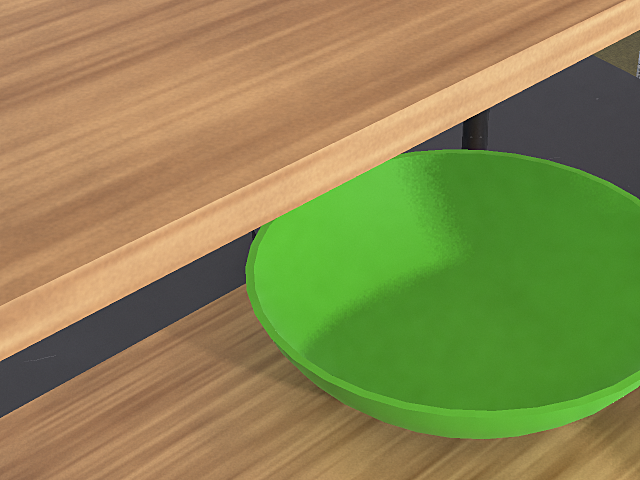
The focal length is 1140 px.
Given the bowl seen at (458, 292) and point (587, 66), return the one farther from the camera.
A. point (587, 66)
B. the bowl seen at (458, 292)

A.

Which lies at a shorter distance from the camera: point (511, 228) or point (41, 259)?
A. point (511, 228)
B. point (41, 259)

B.

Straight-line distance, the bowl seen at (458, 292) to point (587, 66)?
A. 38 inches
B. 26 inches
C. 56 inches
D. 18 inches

B.

